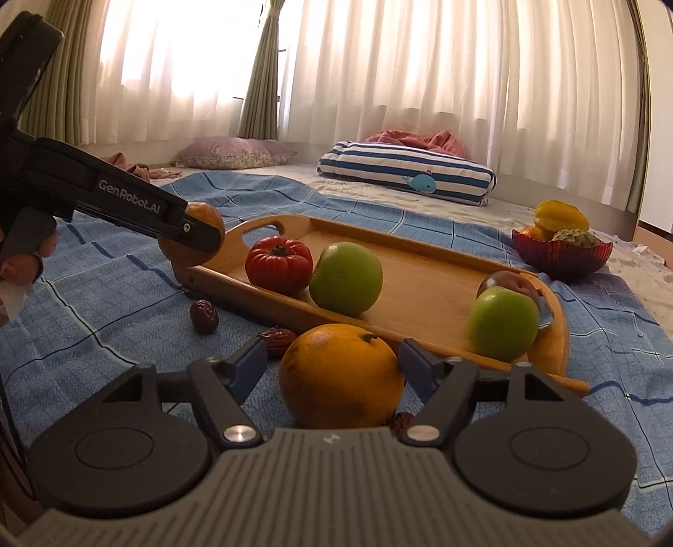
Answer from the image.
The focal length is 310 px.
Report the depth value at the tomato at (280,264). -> 0.263 m
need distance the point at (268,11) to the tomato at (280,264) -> 2.024 m
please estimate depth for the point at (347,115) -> 1.668 m
